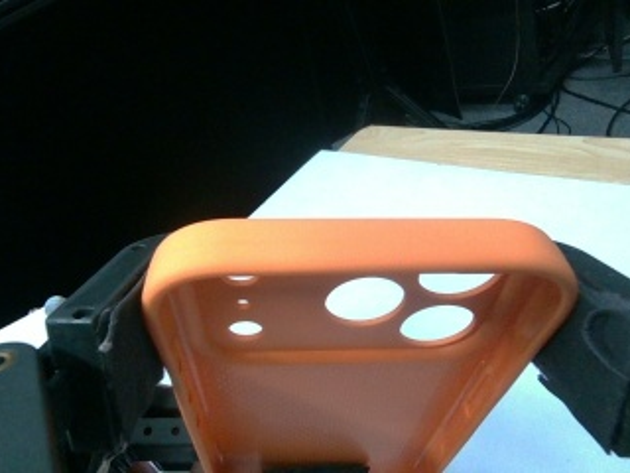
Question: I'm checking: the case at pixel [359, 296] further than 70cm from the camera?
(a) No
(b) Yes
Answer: a

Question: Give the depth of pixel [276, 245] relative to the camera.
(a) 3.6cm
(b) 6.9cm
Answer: b

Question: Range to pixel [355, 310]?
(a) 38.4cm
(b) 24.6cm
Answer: a

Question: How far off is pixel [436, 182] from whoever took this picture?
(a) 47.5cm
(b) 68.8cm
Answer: a

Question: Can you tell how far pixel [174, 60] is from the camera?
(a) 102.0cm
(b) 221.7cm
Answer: a

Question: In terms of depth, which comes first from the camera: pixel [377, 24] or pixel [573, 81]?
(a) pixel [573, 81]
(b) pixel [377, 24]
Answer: b

